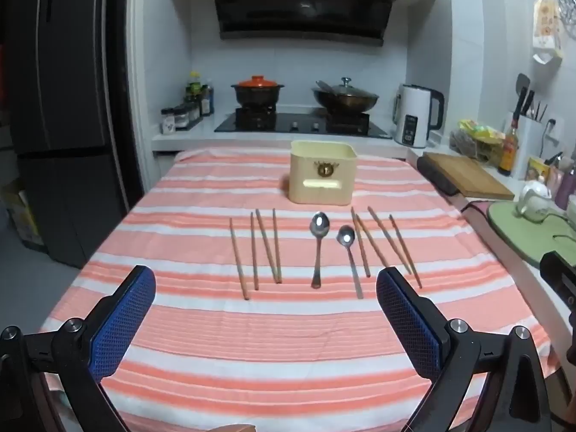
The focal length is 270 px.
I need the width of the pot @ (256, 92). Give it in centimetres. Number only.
20.3
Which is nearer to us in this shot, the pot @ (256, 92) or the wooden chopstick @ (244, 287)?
wooden chopstick
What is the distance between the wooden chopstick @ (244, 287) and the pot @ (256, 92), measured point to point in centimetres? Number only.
94.4
